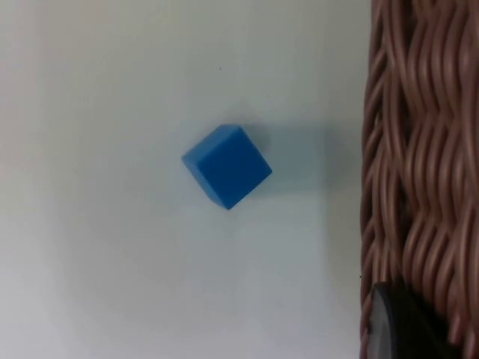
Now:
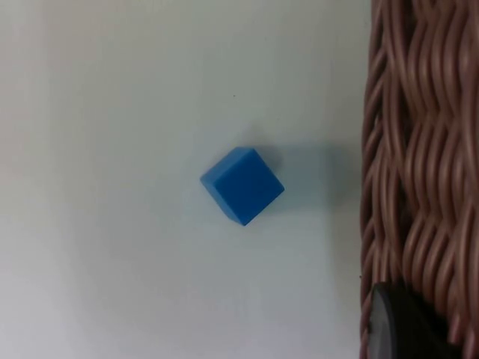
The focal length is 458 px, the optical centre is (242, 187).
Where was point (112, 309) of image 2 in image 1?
[85, 297]
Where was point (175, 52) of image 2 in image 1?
[155, 18]
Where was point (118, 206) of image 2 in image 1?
[92, 186]
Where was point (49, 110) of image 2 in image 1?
[14, 79]
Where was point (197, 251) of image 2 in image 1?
[178, 236]
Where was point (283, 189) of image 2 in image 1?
[270, 171]
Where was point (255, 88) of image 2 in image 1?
[243, 61]
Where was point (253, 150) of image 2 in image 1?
[239, 129]
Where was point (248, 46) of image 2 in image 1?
[235, 14]
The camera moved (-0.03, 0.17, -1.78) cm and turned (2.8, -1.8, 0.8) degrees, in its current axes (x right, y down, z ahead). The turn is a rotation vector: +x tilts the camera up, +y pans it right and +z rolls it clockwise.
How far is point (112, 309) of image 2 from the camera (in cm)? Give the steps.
Match in image 1: (85, 297)
Lens distortion: small
Without the rotation = (85, 297) rotated by (-2.8, 1.8, -0.8) degrees = (101, 322)
Parallax in y = 322 - 309 = 13 px
Pixels from centre = 322 - 187 = 135 px
Depth = (focal length · move down - pixels from centre · move ahead) / parallax = (458 · 0.17 - 135 · (-1.78)) / 13 = (77.86 - (-240.3)) / 13 = 318.16 / 13 = 24.5 cm
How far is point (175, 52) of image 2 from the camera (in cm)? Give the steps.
Match in image 1: (155, 18)
Lens distortion: small
Without the rotation = (155, 18) rotated by (-2.8, 1.8, -0.8) degrees = (169, 45)
Parallax in y = 45 - 52 = -7 px, too small to triangulate
Depth ≈ 25.1 cm
